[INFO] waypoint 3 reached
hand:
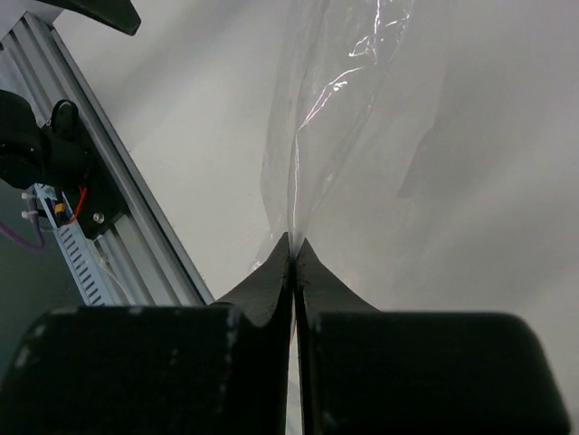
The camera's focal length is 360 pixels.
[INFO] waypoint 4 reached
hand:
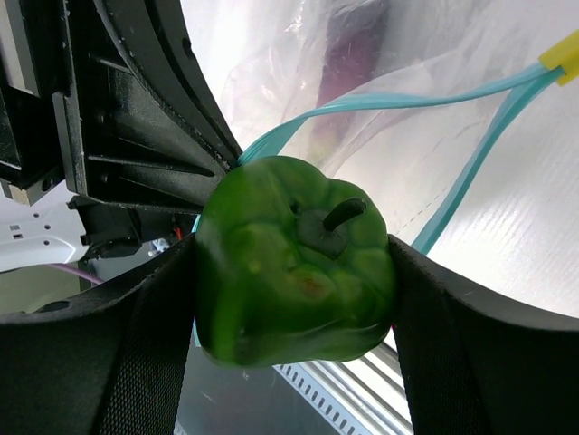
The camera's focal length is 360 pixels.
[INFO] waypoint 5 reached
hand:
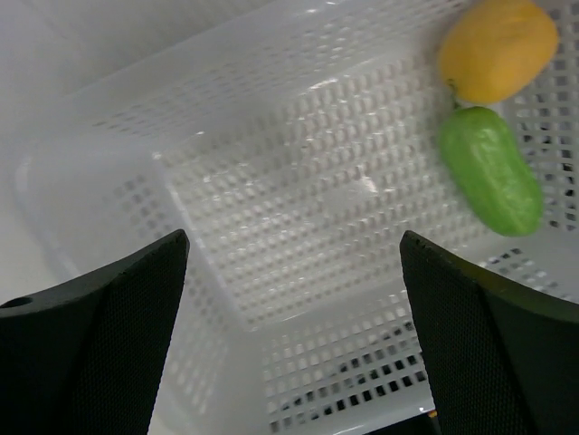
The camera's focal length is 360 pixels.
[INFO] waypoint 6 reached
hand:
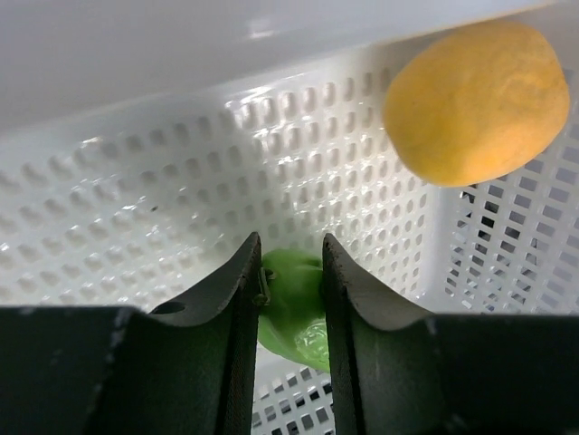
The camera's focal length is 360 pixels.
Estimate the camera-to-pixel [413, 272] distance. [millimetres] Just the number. 251
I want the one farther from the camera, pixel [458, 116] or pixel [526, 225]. pixel [526, 225]
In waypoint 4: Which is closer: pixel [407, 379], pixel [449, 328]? pixel [449, 328]
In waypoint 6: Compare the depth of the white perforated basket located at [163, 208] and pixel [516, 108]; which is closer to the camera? pixel [516, 108]
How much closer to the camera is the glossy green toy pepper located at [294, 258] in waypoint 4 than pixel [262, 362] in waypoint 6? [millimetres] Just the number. 126
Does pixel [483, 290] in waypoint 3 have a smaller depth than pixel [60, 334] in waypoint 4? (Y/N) N
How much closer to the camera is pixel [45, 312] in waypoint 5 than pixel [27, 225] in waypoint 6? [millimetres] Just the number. 79
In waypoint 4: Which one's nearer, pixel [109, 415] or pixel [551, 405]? pixel [551, 405]
